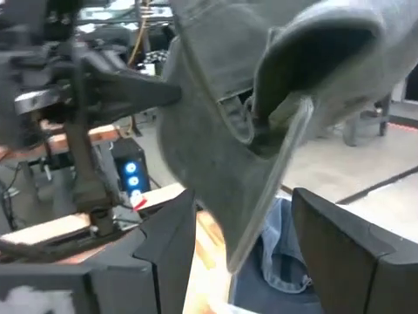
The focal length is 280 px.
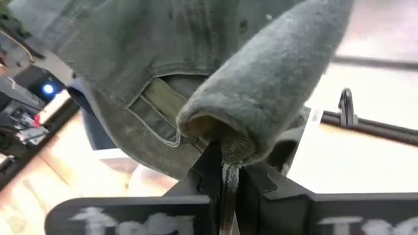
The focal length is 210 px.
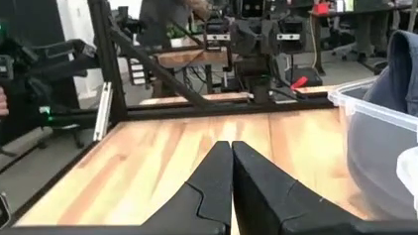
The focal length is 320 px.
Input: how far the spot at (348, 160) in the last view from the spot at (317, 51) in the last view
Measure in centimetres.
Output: 440.6 centimetres
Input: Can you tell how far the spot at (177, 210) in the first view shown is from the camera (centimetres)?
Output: 8.5 centimetres
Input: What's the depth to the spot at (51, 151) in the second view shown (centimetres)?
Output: 61.4 centimetres
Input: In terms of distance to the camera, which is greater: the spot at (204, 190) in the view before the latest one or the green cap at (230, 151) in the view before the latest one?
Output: The green cap at (230, 151) in the view before the latest one
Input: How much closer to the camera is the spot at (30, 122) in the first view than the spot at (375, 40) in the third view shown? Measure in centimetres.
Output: 397.8 centimetres
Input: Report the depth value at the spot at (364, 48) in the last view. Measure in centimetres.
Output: 425.2 centimetres
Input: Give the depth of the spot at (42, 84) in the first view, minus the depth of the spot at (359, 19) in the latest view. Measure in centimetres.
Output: -394.9 centimetres
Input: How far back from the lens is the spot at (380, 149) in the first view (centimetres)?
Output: 324.9 centimetres
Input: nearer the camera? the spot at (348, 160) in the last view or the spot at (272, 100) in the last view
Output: The spot at (348, 160) in the last view
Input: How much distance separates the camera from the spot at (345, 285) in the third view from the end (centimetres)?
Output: 6.9 centimetres
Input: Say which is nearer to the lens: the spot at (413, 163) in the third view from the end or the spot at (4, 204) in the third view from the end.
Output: The spot at (4, 204) in the third view from the end
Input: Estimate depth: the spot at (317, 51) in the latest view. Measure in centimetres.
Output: 447.8 centimetres
